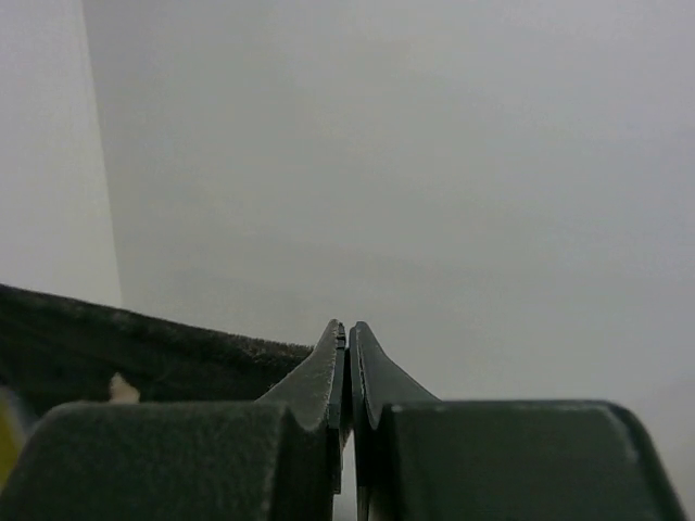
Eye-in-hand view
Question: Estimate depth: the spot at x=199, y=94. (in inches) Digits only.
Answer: 32.0

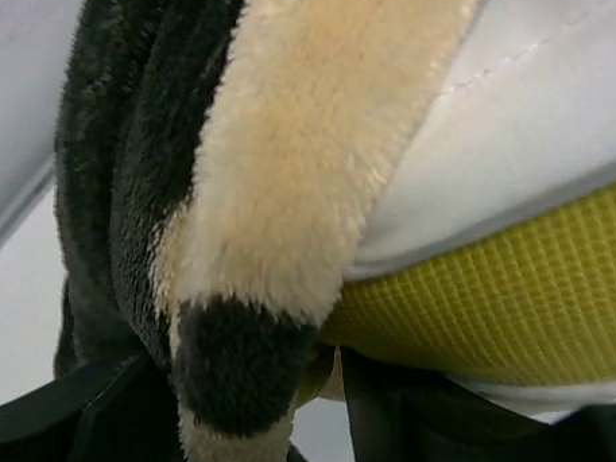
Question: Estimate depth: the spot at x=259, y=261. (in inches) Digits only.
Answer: 2.9

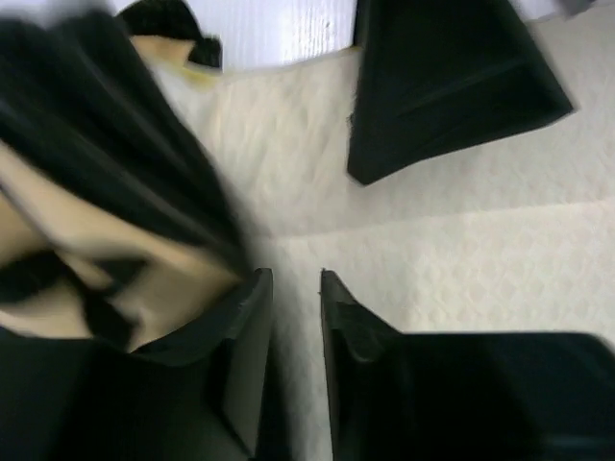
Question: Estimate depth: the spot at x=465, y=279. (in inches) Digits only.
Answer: 8.0

